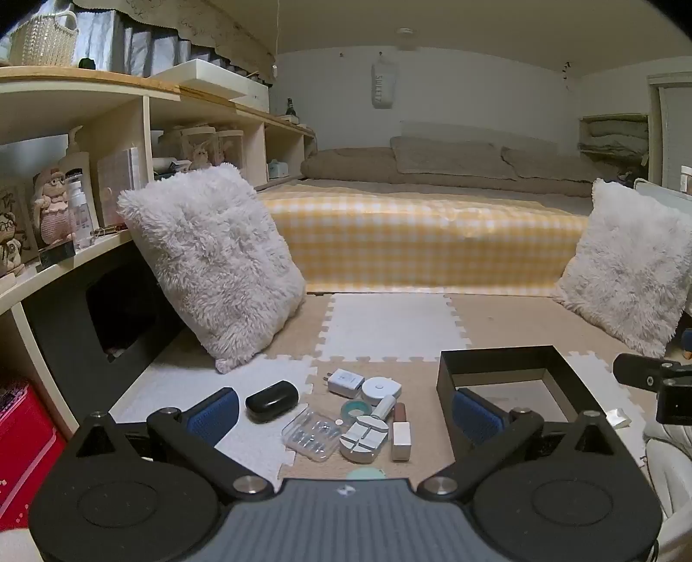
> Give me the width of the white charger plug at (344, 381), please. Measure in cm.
5.1 centimetres.
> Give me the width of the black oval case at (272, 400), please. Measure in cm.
4.5 centimetres.
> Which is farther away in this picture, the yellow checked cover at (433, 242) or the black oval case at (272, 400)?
The yellow checked cover.
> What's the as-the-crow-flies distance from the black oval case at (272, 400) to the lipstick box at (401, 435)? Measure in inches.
7.2 inches.
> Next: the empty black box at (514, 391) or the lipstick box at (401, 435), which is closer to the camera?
The lipstick box.
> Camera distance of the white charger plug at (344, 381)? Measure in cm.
48.1 centimetres.
